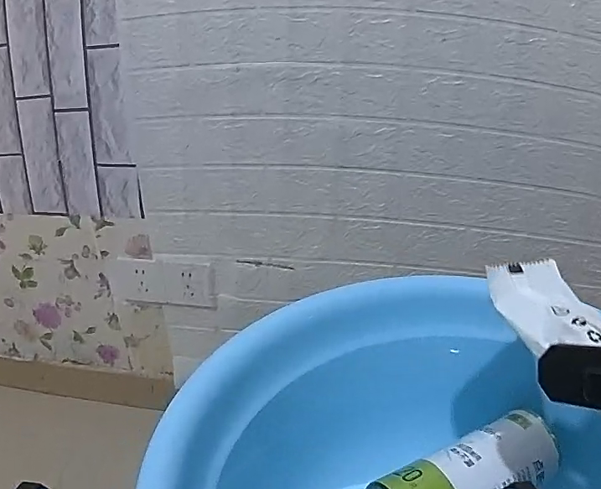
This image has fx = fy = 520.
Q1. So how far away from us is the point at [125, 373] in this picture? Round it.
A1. I'd estimate 99 cm.

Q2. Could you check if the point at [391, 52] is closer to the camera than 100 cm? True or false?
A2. true

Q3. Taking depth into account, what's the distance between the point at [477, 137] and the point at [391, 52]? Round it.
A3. roughly 17 cm

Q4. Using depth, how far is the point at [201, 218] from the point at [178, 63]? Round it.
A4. My estimate is 25 cm.

